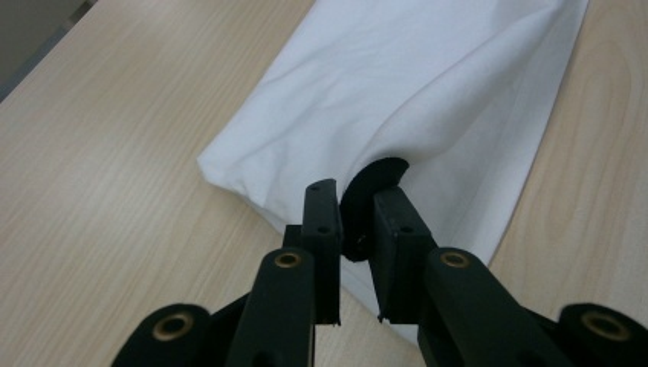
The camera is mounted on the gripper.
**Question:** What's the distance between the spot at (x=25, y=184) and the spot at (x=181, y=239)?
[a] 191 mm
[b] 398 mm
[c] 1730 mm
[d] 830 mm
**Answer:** [a]

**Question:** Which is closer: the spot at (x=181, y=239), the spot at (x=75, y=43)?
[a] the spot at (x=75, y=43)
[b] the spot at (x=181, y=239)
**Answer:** [b]

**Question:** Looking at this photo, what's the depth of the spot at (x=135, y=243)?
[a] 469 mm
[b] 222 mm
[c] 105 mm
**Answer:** [b]

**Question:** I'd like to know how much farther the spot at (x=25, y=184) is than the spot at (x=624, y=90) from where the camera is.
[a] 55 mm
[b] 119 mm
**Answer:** [b]

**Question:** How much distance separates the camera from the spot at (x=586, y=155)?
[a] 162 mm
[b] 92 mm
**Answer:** [a]

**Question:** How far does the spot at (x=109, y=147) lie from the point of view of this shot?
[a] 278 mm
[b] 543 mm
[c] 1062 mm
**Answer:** [a]

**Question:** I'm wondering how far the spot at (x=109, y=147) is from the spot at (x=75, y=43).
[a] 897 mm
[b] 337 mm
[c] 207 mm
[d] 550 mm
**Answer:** [c]

